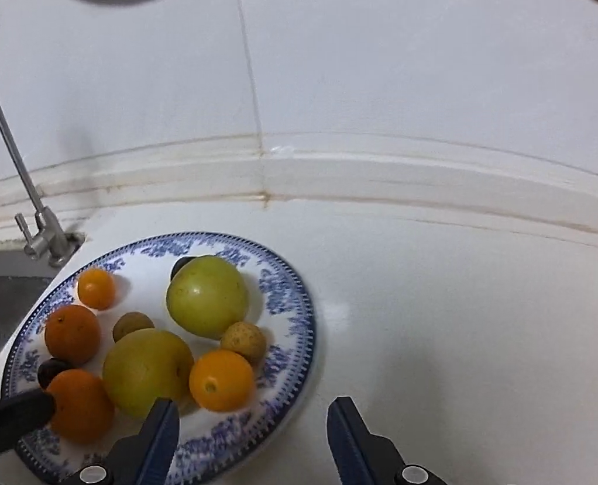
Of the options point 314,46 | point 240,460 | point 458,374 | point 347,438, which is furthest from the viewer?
point 314,46

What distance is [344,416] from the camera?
9.5cm

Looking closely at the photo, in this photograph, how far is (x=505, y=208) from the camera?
320mm

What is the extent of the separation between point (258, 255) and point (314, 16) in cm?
20.9

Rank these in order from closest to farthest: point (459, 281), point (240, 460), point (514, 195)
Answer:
1. point (240, 460)
2. point (459, 281)
3. point (514, 195)

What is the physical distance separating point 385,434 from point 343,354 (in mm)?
56

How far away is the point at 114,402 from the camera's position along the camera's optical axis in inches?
5.90

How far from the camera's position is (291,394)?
16.7 cm

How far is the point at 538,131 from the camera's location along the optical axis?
11.11 inches

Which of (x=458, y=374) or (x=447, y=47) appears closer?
(x=458, y=374)

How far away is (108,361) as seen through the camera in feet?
0.508

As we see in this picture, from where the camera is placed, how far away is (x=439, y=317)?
222 millimetres

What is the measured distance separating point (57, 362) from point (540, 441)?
285 mm

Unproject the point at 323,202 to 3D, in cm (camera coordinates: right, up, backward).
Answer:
(2.4, 3.9, -34.9)

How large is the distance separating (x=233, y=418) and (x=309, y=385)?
47 mm

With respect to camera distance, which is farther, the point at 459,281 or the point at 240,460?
the point at 459,281

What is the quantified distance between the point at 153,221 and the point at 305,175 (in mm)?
157

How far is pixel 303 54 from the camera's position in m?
0.287

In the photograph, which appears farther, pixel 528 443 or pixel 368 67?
pixel 368 67

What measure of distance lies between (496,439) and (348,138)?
0.271m

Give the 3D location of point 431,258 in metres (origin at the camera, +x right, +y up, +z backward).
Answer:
(0.105, -0.010, -0.272)

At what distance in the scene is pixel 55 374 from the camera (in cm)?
16.5

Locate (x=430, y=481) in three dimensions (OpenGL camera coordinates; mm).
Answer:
(33, -54, -67)
